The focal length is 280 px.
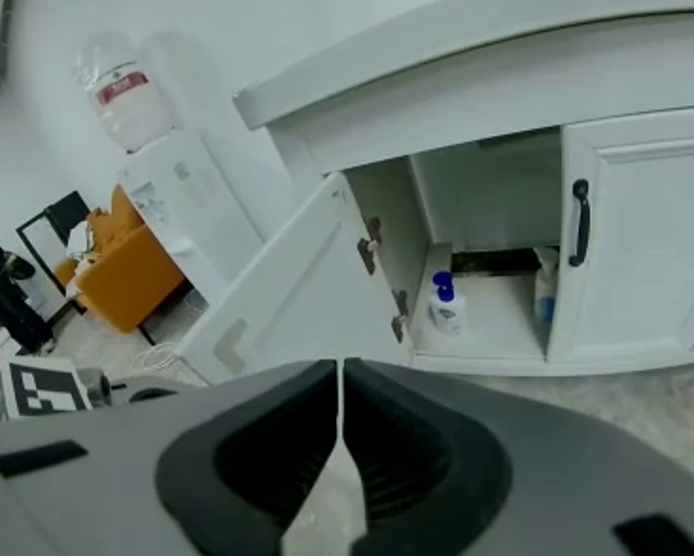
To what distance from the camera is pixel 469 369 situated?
0.588 meters

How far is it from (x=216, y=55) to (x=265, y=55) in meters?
0.211

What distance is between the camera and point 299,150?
0.343 m

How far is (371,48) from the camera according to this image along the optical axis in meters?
0.198

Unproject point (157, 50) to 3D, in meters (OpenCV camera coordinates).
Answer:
(-0.753, -0.864, 0.768)

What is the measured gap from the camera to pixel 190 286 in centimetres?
170.8

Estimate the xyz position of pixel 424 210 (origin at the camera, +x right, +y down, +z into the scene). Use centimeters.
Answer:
(24.9, -20.9, 87.7)

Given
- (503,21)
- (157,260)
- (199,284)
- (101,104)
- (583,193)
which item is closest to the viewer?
(503,21)

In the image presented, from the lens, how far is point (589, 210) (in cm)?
25.6

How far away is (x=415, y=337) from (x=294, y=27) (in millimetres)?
891

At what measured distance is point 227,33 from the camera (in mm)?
666

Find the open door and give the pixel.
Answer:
[278,278]

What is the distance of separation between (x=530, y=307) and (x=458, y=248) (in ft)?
1.253

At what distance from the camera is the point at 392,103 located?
0.256 metres

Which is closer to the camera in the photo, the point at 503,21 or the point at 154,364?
the point at 503,21

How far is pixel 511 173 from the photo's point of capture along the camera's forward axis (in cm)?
69.6

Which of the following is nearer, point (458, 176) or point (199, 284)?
point (458, 176)

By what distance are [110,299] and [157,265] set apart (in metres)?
0.327
